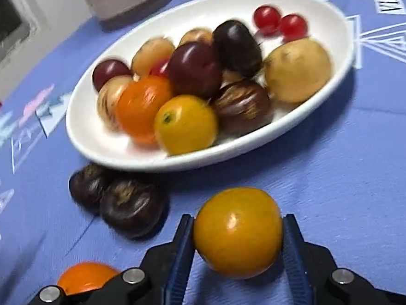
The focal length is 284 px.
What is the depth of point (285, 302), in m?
0.118
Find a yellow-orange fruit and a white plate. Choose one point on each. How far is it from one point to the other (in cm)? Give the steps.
Yellow-orange fruit: at (238, 232), depth ≈ 10.1 cm
White plate: at (338, 80), depth ≈ 15.6 cm
Gap in the image plane ≈ 9.3 cm
Depth gap = 15.6 − 10.1 = 5.5 cm
Straight-line distance = √(gap in the image plane² + depth gap²) = √(9.3² + 5.5²) = 10.8 cm
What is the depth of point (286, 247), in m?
0.106
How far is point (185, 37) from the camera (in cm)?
23.3
